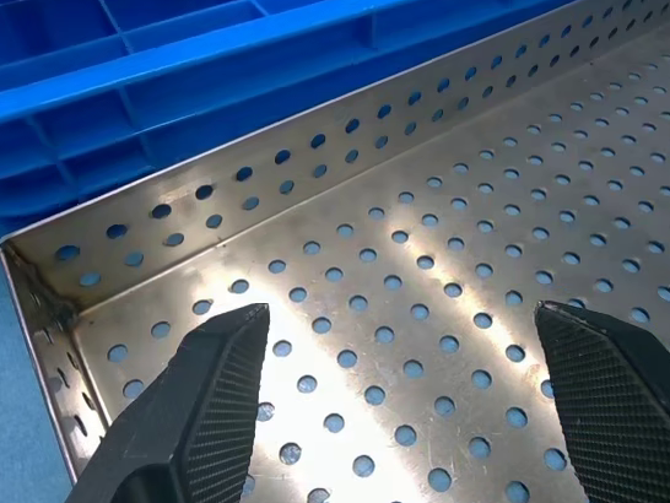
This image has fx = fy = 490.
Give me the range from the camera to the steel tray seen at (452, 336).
Roughly 0.169 metres.

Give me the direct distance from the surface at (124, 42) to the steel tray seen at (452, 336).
About 0.192 metres.

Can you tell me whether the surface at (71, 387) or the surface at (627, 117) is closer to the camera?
Should be the surface at (71, 387).

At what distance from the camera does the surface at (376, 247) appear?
Around 0.192 metres.

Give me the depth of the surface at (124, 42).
0.222 metres, roughly.

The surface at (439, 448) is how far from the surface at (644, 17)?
roughly 0.268 metres

